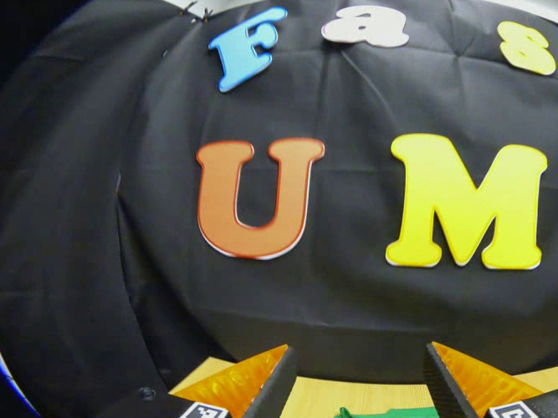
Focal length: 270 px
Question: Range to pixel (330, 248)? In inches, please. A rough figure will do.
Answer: 20 inches

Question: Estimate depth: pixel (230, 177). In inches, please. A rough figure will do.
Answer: 24 inches

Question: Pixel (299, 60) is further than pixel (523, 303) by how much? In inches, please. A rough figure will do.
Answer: 9 inches

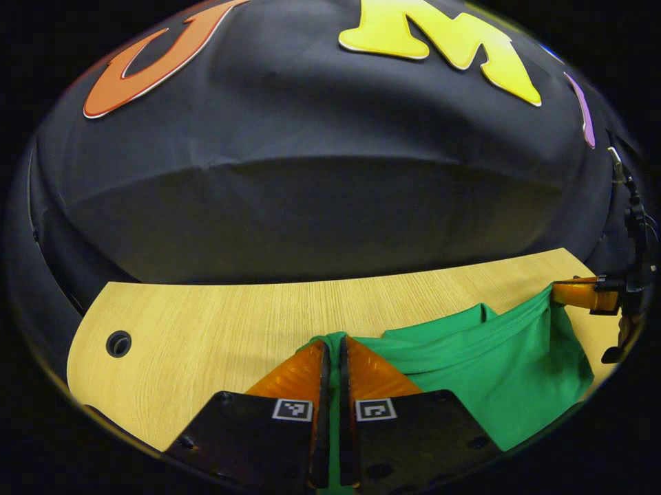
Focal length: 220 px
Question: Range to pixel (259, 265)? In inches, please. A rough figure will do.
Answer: 11 inches

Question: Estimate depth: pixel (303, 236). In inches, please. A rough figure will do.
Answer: 10 inches

